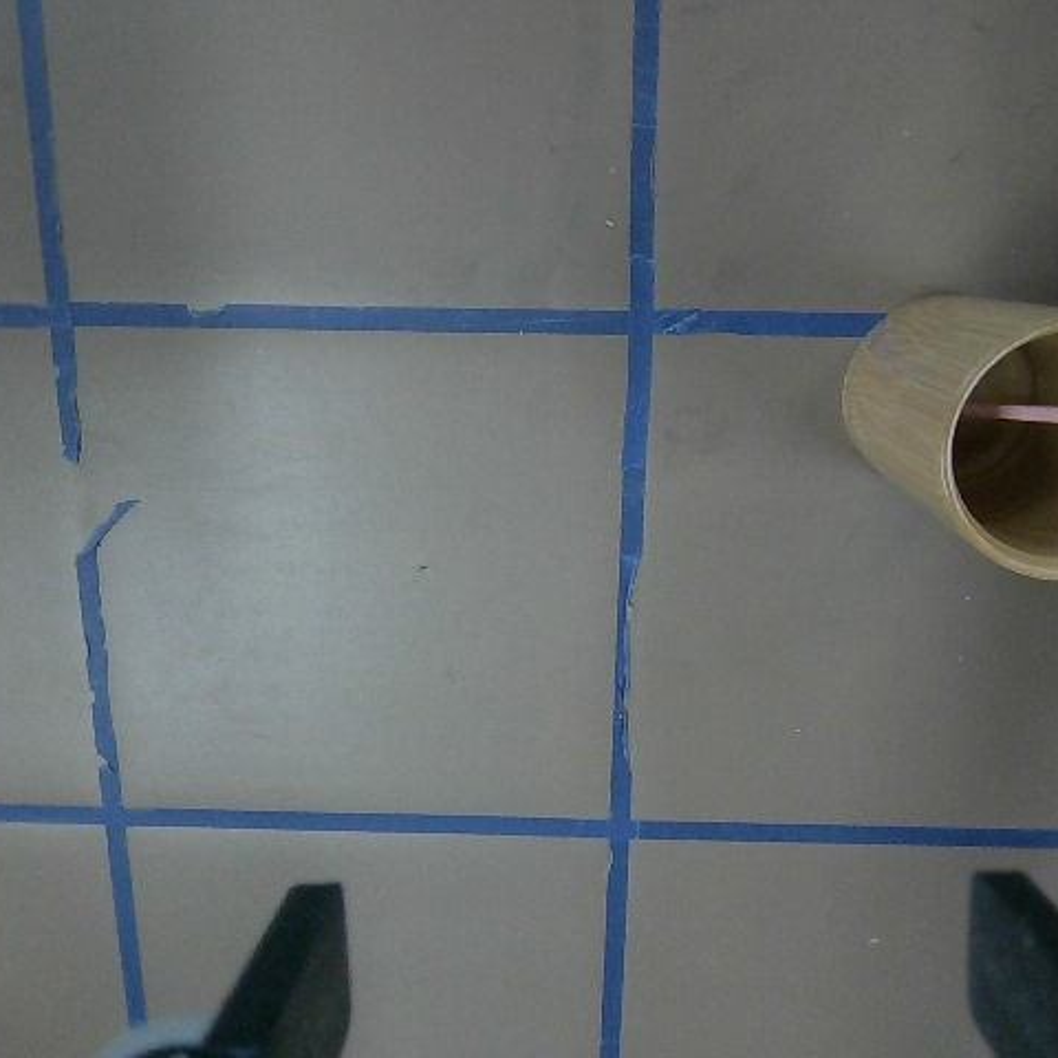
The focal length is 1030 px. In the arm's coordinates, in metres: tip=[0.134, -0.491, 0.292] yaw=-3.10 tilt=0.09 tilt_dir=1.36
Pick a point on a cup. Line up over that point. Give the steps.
Cup: at (1052, 501)
Where the gripper would land: (618, 524)
Offset right in the image ≈ 0.155 m
Offset up in the image ≈ 0.021 m
Image right, in the arm's axes = (cos(yaw), sin(yaw)) = (cos(-3.10), sin(-3.10)) = (-0.999, -0.042)
Image up, in the arm's axes = (-sin(yaw), cos(yaw)) = (0.042, -0.999)
Move = offset right × image right + offset up × image up = 0.155 × (-0.999, -0.042) + 0.021 × (0.042, -0.999) = (-0.154, -0.027) m
New position = tip + move = (0.134, -0.491) + (-0.154, -0.027) = (-0.020, -0.518) m
Distance to move = √((-0.154)² + (-0.027)²) = 0.156 m
Lined up before the move (within 0.02 m)? 0.156 ≥ 0.02, so no
